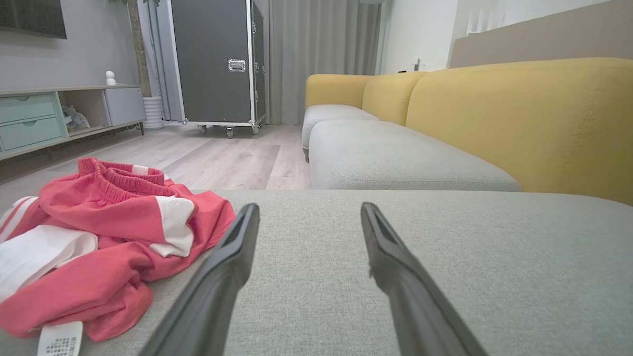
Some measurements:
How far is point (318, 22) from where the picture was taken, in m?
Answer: 3.41
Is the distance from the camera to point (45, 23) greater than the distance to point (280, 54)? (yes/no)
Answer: no
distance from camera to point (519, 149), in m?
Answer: 0.82
